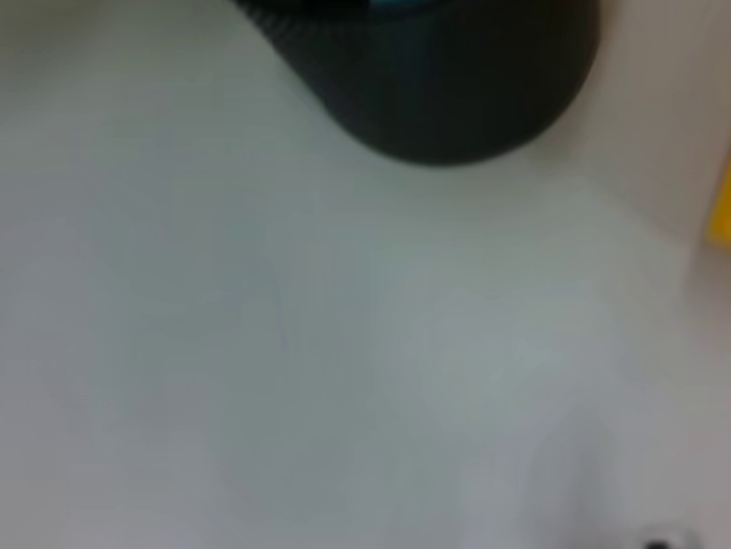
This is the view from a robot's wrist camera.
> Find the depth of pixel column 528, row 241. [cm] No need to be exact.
Maybe 24 centimeters.
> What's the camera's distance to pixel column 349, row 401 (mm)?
Close to 245 millimeters.
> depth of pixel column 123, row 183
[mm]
Around 269 millimeters.
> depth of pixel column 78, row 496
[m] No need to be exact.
Approximately 0.26 meters.
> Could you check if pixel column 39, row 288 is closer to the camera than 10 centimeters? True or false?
false
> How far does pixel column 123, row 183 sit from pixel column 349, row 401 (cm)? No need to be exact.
About 9 centimeters.
